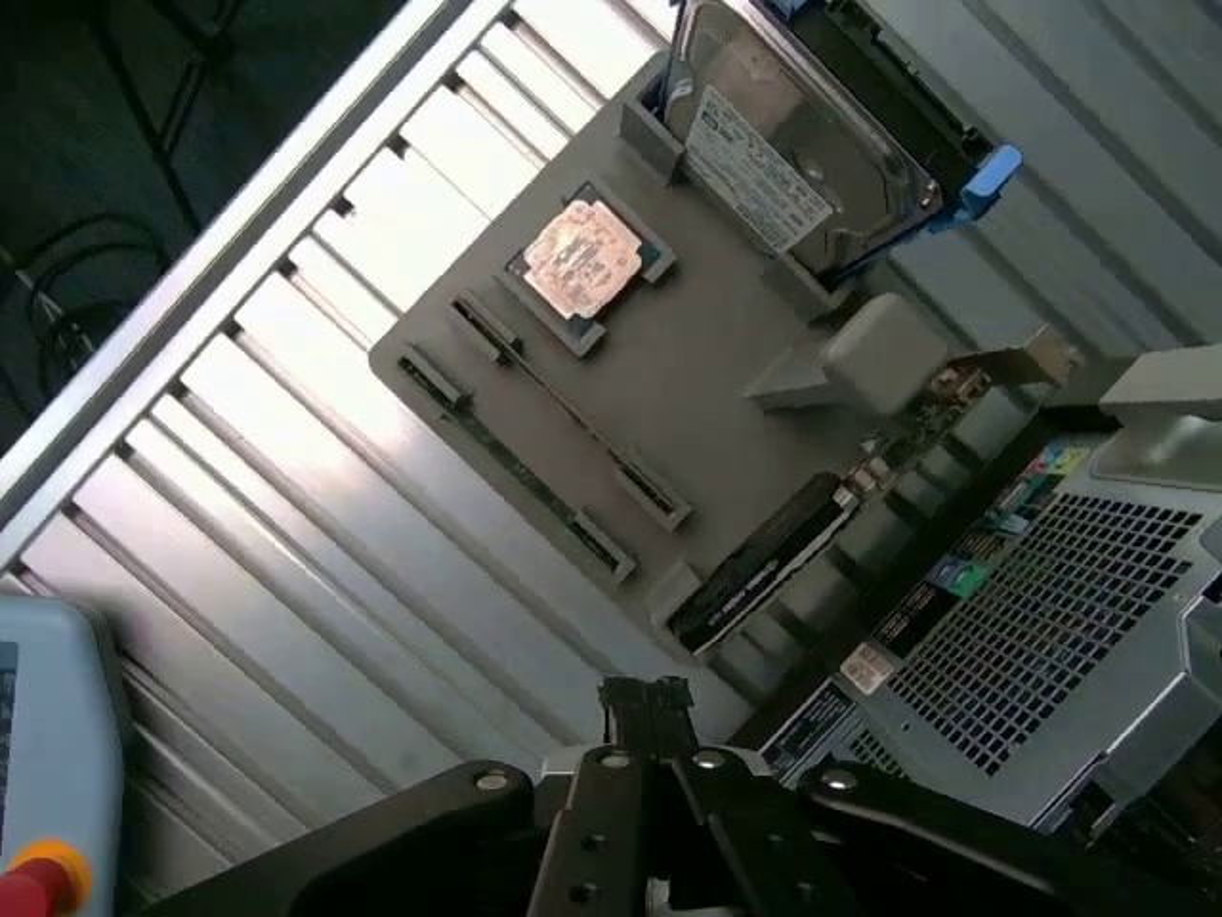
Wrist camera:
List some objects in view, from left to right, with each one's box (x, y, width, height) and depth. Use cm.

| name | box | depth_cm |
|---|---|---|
| computer processor chip | [523, 199, 119, 120] | 34.0 |
| computer processor chip | [663, 0, 280, 281] | 25.0 |
| grey desktop computer | [743, 384, 479, 510] | 25.1 |

